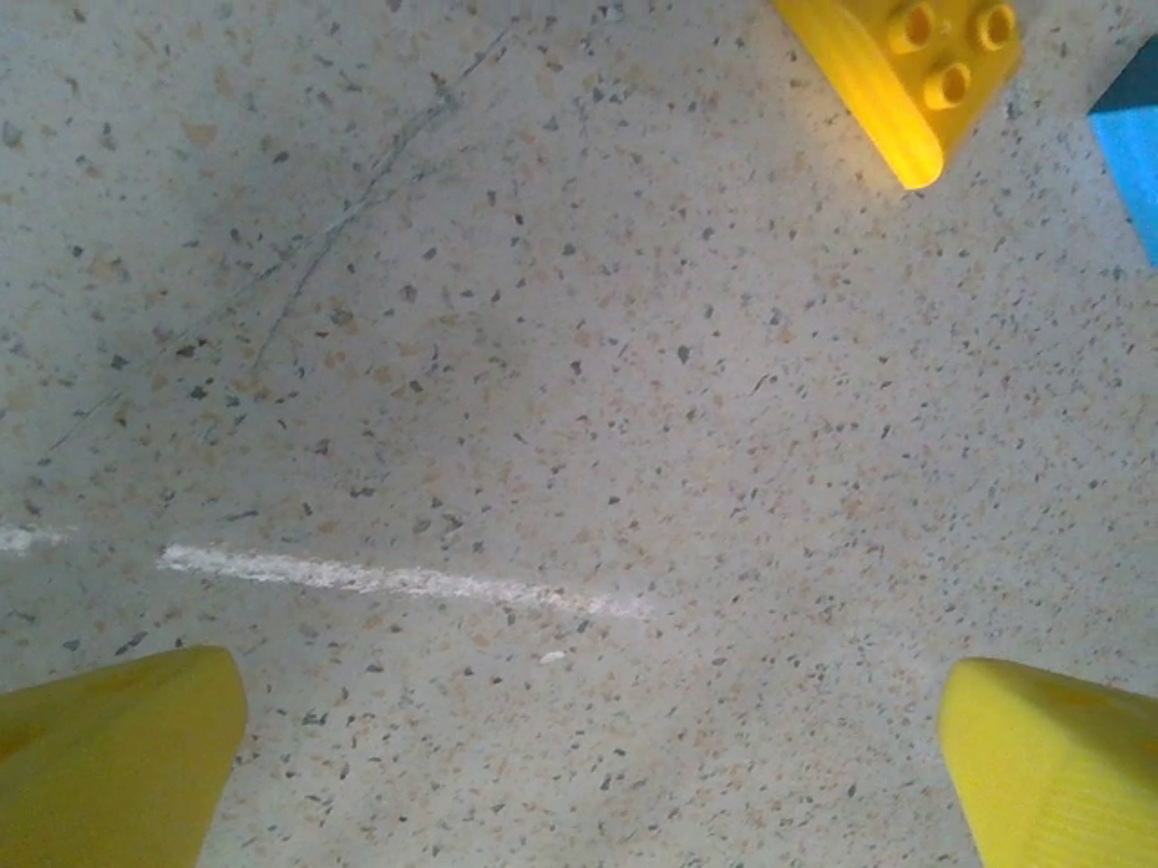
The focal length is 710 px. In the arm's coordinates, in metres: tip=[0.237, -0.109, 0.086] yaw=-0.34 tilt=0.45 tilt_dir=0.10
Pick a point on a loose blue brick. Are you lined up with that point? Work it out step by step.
Loose blue brick: at (1129, 152)
Where the gripper would land: (456, 497)
Error right in the image ~ 0.195 m
Error up in the image ~ 0.079 m
Image right, in the arm's axes = (cos(yaw), sin(yaw)) = (cos(-0.34), sin(-0.34)) = (0.943, -0.333)
Image up, in the arm's axes = (-sin(yaw), cos(yaw)) = (0.333, 0.943)
Move = error right * image right + error up * image up = 0.195 * (0.943, -0.333) + 0.079 * (0.333, 0.943) = (0.210, 0.010) m
Goal = tip + move = (0.237, -0.109) + (0.210, 0.010) = (0.447, -0.099) m
Distance to move = sqrt(0.210**2 + 0.010**2) = 0.210 m
Lined up (within 0.02 m)? 0.210 >= 0.02, so no
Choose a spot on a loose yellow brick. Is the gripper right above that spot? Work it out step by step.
Loose yellow brick: at (916, 73)
Where the gripper would land: (456, 497)
Error right in the image ~ 0.101 m
Error up in the image ~ 0.091 m
Image right, in the arm's axes = (cos(yaw), sin(yaw)) = (cos(-0.34), sin(-0.34)) = (0.943, -0.333)
Image up, in the arm's axes = (-sin(yaw), cos(yaw)) = (0.333, 0.943)
Move = error right * image right + error up * image up = 0.101 * (0.943, -0.333) + 0.091 * (0.333, 0.943) = (0.126, 0.052) m
Goal = tip + move = (0.237, -0.109) + (0.126, 0.052) = (0.363, -0.057) m
Distance to move = sqrt(0.126**2 + 0.052**2) = 0.136 m
Lined up (within 0.02 m)? 0.136 >= 0.02, so no
